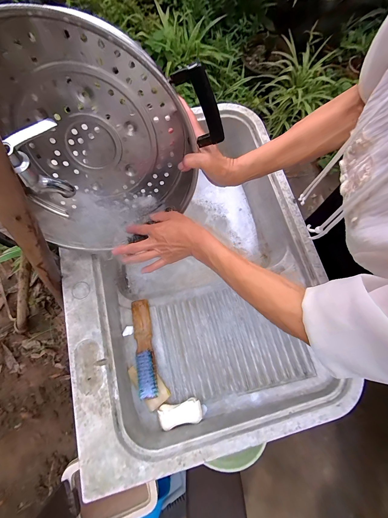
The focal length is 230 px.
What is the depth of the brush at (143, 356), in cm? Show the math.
Edge pixels: (139, 300), (149, 399)
True size across the view ≈ 22.8 cm
Size in pixels = √((149 − 139)² + (399 − 300)²) = 100 px
Depth = focal length × true size ÷ size in pixels = 230 × 22.8 ÷ 100 = 52.4 cm
